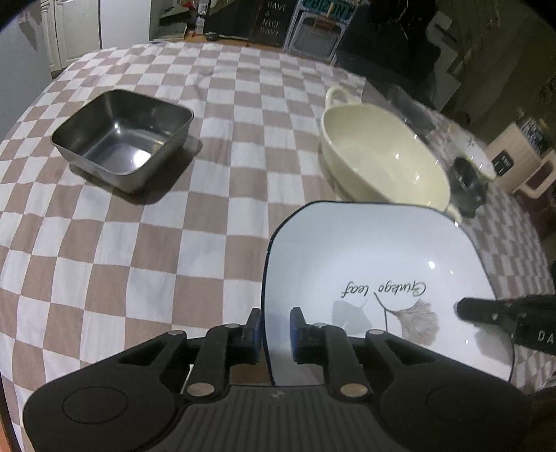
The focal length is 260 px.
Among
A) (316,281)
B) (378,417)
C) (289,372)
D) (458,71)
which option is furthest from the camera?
(458,71)

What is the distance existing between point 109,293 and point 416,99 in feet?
6.593

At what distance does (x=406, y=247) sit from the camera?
0.182 metres

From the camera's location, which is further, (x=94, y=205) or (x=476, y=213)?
(x=476, y=213)

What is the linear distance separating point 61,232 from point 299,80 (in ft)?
1.354

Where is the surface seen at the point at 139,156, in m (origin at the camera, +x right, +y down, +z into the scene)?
(-0.143, -0.099, 0.228)

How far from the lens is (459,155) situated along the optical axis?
1.227ft

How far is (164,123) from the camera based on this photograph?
228 mm

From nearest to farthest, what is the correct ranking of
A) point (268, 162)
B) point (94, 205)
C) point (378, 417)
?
1. point (378, 417)
2. point (94, 205)
3. point (268, 162)

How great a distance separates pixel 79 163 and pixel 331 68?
0.493m

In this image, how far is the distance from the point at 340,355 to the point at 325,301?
0.087m

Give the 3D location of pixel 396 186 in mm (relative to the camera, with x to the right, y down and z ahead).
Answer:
(155, -86, 305)

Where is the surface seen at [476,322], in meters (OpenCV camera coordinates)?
(0.153, 0.053, 0.151)

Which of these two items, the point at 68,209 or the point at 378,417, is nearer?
the point at 378,417

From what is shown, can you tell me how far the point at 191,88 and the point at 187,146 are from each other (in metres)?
0.132

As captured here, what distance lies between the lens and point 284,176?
10.35 inches

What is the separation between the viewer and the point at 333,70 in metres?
0.432

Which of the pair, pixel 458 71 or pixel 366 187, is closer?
pixel 366 187

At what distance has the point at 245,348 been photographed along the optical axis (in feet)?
0.320

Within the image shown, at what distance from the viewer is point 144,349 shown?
2.93 inches

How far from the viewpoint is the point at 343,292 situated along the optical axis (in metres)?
0.170

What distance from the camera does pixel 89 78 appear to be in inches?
10.53

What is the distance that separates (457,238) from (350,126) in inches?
7.77
